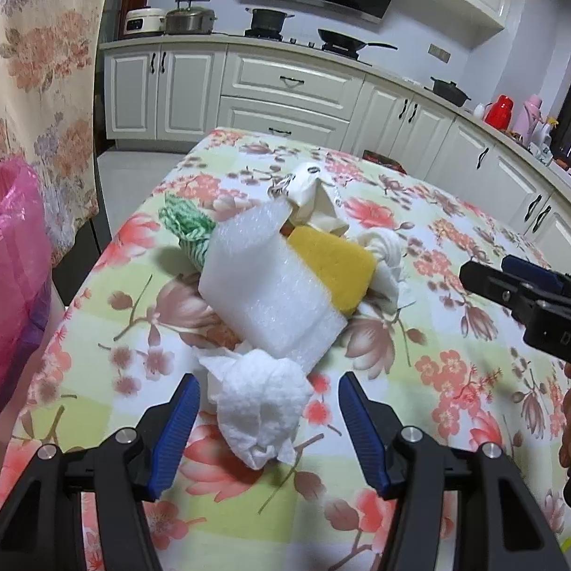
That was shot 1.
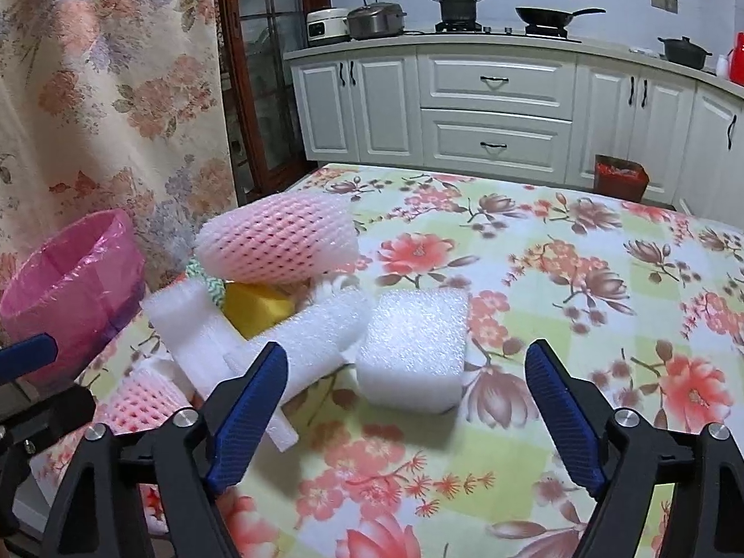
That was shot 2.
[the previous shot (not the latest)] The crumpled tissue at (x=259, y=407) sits 12.3 cm from the camera.
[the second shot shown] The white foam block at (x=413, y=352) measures 6.1 cm across.
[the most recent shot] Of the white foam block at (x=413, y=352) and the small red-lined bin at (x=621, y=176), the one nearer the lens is the white foam block.
